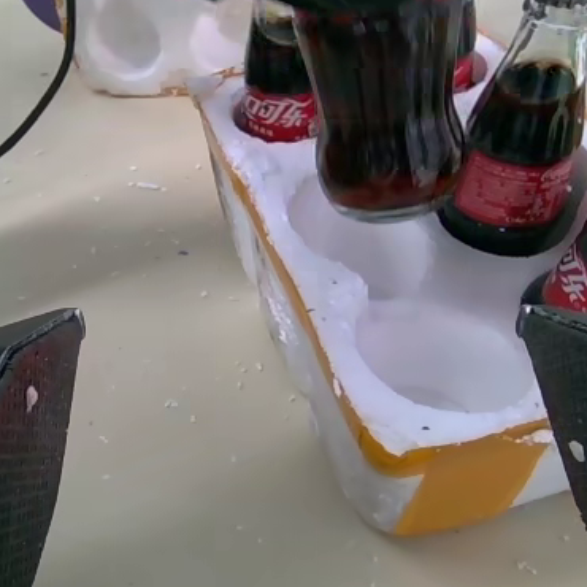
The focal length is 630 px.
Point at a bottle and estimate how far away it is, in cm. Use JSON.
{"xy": [506, 208], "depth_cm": 27.5}
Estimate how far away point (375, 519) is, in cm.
26.0
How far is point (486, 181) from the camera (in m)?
0.273
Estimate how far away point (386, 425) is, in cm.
20.8
